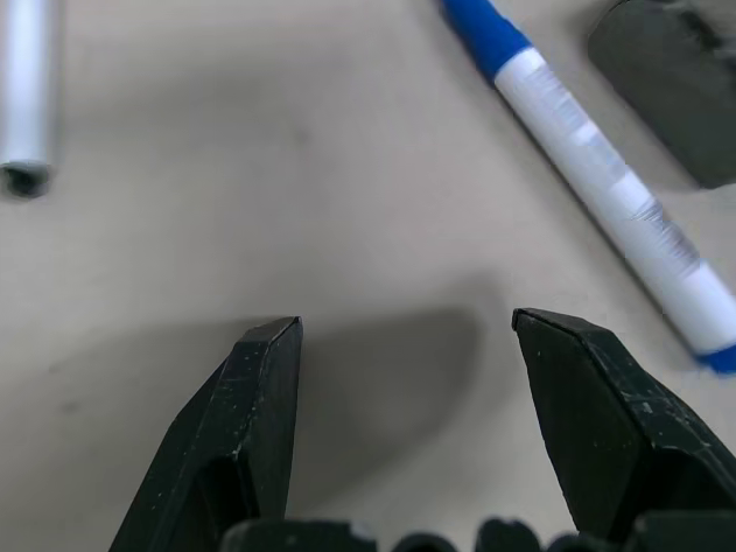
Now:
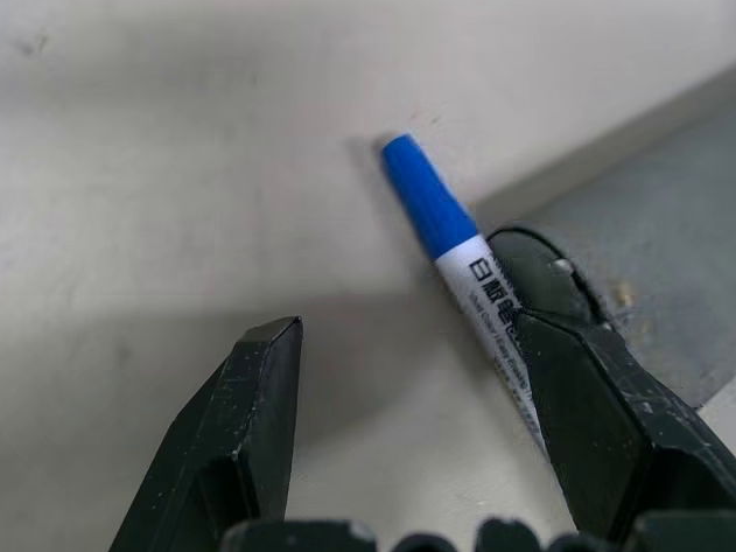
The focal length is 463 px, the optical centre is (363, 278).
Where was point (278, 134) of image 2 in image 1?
out of view
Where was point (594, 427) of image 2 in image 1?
on the gripper
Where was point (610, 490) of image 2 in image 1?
on the gripper
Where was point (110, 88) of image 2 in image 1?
out of view
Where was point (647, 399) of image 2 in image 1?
on the gripper
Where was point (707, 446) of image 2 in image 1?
on the gripper
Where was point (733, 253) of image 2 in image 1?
out of view
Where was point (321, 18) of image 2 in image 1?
out of view
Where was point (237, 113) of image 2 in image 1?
out of view
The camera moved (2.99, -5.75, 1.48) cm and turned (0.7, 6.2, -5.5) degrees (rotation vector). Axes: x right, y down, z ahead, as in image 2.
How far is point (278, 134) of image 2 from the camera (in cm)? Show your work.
In image 1: out of view, so can't triangulate
Depth by eye ≈ 11.8 cm
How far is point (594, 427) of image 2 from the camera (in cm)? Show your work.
In image 1: it moves with the camera, so can't triangulate
Depth by eye ≈ 7.2 cm
